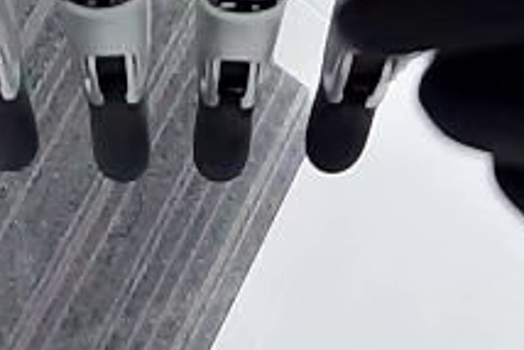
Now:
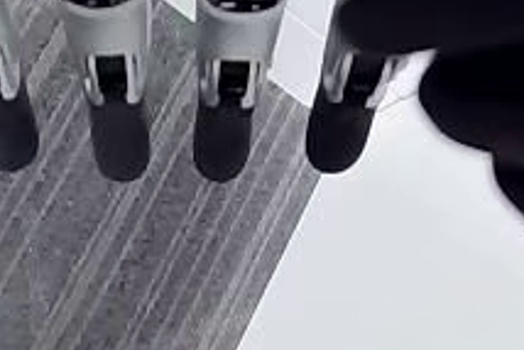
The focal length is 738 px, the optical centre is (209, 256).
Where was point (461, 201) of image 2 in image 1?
[450, 174]
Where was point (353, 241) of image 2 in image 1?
[342, 213]
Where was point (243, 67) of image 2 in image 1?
on the gripper
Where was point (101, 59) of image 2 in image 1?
on the gripper
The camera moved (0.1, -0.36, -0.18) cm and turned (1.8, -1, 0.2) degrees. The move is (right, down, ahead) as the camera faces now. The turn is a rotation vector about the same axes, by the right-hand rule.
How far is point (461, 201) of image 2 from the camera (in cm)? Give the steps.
In image 1: (450, 174)
Lens distortion: small
Corrected for the turn = (450, 174) rotated by (-1.8, 1, -0.2) degrees = (463, 196)
Shift in y = 196 - 201 = -5 px, too small to triangulate
Depth by eye: about 51.5 cm
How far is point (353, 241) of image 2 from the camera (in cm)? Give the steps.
In image 1: (342, 213)
Lens distortion: small
Corrected for the turn = (342, 213) rotated by (-1.8, 1, -0.2) degrees = (355, 236)
Shift in y = 236 - 241 = -5 px, too small to triangulate
Depth by eye: about 62.9 cm
